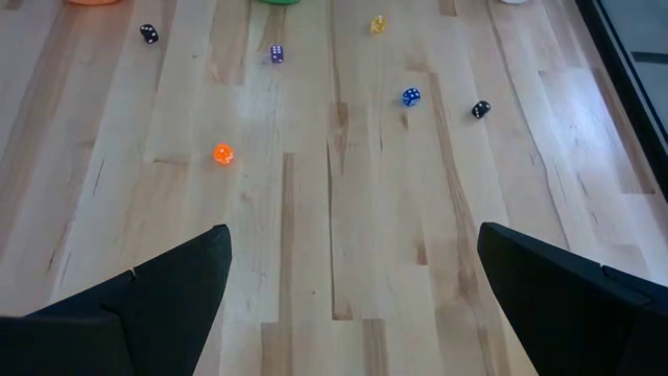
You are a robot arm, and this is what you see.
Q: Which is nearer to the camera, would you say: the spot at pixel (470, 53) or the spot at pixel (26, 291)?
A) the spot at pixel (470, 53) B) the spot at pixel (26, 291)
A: B
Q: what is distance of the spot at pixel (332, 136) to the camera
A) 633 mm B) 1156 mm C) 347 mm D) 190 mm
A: C
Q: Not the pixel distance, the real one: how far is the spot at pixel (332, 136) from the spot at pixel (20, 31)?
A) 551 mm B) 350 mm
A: B
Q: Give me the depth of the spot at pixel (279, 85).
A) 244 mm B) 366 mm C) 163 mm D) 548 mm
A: B
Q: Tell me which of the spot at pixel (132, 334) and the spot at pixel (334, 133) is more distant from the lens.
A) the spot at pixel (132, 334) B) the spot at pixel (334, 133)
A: B
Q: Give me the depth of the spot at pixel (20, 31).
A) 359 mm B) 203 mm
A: A
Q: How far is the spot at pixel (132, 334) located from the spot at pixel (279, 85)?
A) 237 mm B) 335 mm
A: B
